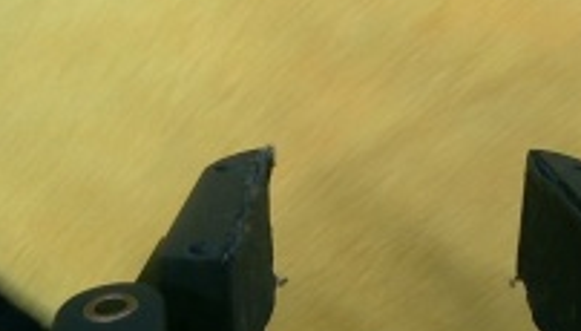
depth of the spot at pixel (191, 139)
A. 18 centimeters
B. 8 centimeters
C. 37 centimeters
=> A
Depth of the spot at pixel (461, 148) from the viewer?
A. 123 centimeters
B. 62 centimeters
C. 16 centimeters
D. 32 centimeters
=> C
I want the one farther from the camera, the spot at pixel (409, 300) or the spot at pixel (372, 90).
A. the spot at pixel (372, 90)
B. the spot at pixel (409, 300)
=> A
What distance separates the spot at pixel (372, 90) from the spot at pixel (243, 113)?
A. 2 centimeters
B. 4 centimeters
C. 8 centimeters
=> B
In this picture, how far from the camera is the spot at pixel (53, 136)?
A. 64 centimeters
B. 10 centimeters
C. 34 centimeters
D. 18 centimeters
=> D
Range to the spot at pixel (102, 116)?
A. 10 centimeters
B. 35 centimeters
C. 19 centimeters
=> C
For this image, determine the depth of the spot at pixel (243, 113).
A. 18 centimeters
B. 30 centimeters
=> A
Distance, the spot at pixel (191, 139) to the spot at pixel (53, 136)?
A. 4 centimeters
B. 14 centimeters
C. 8 centimeters
D. 2 centimeters
=> A
